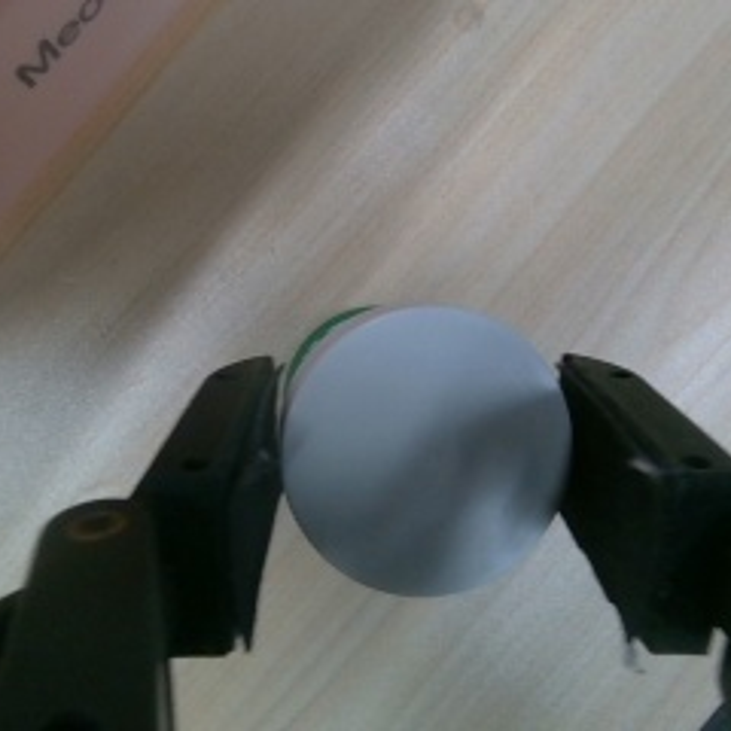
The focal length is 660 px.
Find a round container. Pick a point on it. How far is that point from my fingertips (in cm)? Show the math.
Where the fingertips would meet: pixel (410, 409), depth ≈ 11.4 cm
Round container: pixel (427, 434), depth ≈ 8.8 cm
Ahead = object depth - fingertip depth = 8.8 - 11.4 = -2.6 cm
Right of the fingertips ≈ 0.0 cm
Down from the fingertips ≈ 0.2 cm
Total distance = sqrt(ahead^2 + right^2 + down^2) = sqrt((-2.6)^2 + 0.0^2 + 0.2^2) = 2.6 cm
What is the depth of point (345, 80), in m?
0.135
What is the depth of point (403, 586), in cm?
9.0
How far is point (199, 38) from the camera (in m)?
0.131
